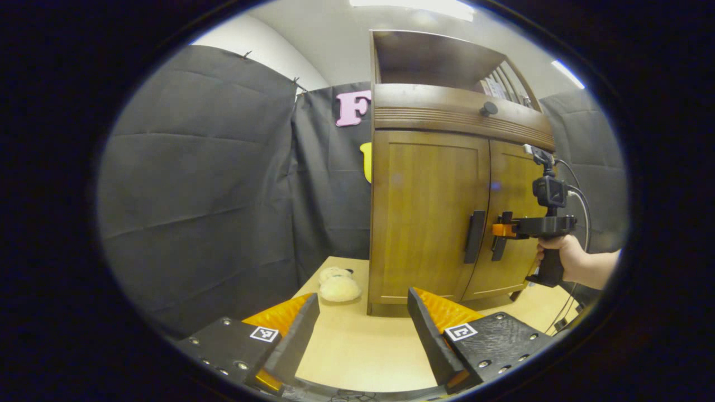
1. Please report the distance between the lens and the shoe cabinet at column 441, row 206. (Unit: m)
0.393 meters
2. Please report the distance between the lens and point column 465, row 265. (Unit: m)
0.408 meters
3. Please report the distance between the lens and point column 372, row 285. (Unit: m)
0.466 meters
